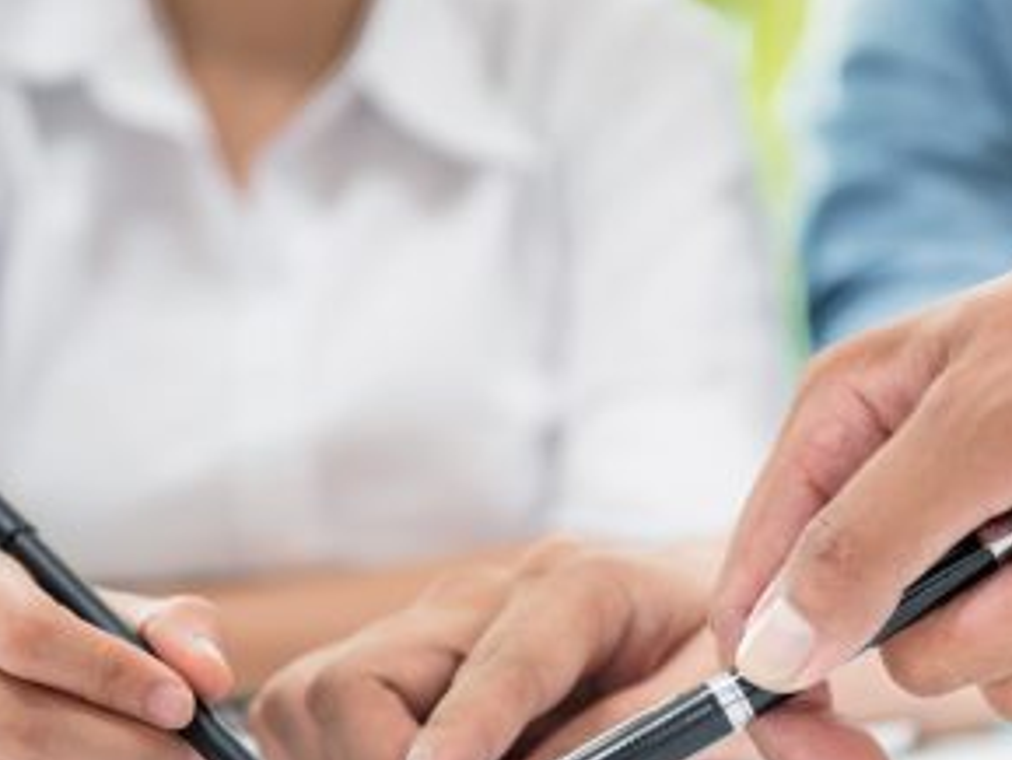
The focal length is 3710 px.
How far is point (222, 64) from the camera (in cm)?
136.2
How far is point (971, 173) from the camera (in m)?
1.35
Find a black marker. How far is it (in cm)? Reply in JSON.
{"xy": [705, 719], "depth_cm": 84.9}
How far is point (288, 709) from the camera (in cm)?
92.9
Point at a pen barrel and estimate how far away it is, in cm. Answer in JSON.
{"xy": [113, 625], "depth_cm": 89.7}
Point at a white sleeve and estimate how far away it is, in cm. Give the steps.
Pixel: (667, 292)
Endpoints: (660, 5), (667, 537)
Apparent size = √((667 − 660)² + (537 − 5)²) = 532 px
Actual size ≈ 18.4 cm
Distance from the camera = focal length × actual size / apparent size = 3710 × 18.4 / 532 = 128.3 cm
